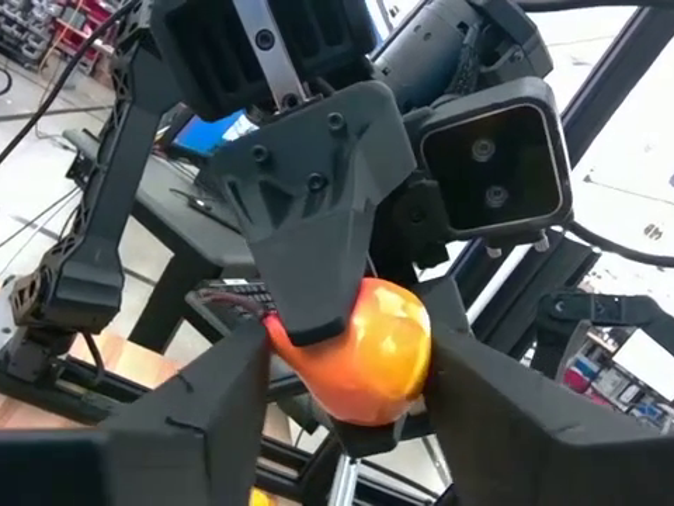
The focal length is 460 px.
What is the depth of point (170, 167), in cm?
105.1
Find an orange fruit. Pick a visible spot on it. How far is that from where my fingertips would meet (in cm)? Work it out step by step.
Where the fingertips would meet: pixel (345, 336), depth ~ 11.0 cm
Orange fruit: pixel (391, 357), depth ~ 9.1 cm
Ahead = object depth - fingertip depth = 9.1 - 11.0 = -1.9 cm
Right of the fingertips ~ 0.7 cm
Down from the fingertips ~ 0.1 cm
Total distance = sqrt(ahead**2 + right**2 + down**2) = sqrt((-1.9)**2 + 0.7**2 + 0.1**2) = 2.0 cm
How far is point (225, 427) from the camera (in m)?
0.067
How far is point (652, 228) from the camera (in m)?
3.313
